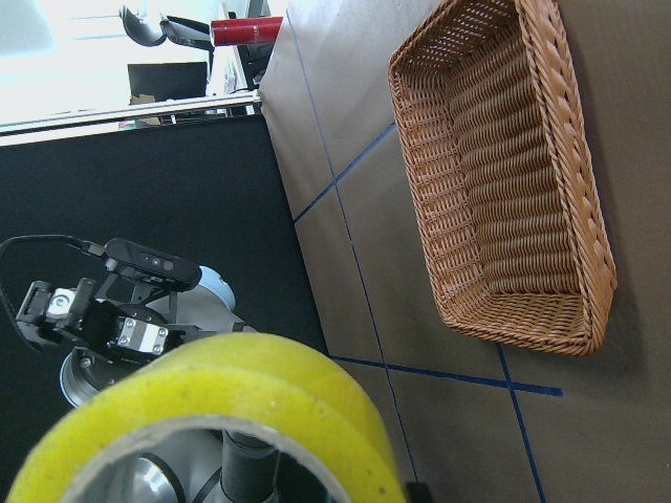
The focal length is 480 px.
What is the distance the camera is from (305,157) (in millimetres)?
1171

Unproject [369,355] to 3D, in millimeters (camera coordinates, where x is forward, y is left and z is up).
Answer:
(1067, -72, -233)

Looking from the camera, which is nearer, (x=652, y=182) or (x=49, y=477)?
(x=49, y=477)

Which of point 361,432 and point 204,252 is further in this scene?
point 204,252

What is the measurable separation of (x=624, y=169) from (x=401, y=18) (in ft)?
1.277

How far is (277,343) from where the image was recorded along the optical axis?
0.133 meters

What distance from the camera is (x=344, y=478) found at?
10.4 centimetres

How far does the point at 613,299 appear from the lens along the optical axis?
444 millimetres

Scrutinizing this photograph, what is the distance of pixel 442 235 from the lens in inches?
23.57

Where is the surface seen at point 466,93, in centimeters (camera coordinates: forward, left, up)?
(55.6, -14.8, 17.9)

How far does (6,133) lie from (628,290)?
1.385 meters

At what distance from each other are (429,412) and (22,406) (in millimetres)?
940

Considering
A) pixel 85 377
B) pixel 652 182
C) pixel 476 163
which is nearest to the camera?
pixel 652 182

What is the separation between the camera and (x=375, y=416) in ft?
0.427

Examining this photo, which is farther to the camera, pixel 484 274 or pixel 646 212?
pixel 484 274

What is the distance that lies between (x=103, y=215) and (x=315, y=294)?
0.602 meters

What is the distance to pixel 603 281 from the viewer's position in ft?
1.342

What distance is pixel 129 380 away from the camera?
0.362 feet

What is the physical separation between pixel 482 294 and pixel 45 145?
1.184 metres

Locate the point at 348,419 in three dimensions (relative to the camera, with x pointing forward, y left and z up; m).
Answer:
(0.109, -0.003, -0.038)

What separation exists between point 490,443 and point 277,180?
965mm

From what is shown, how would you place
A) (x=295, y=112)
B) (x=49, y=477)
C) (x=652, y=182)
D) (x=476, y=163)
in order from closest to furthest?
1. (x=49, y=477)
2. (x=652, y=182)
3. (x=476, y=163)
4. (x=295, y=112)

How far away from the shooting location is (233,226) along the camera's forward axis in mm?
1372
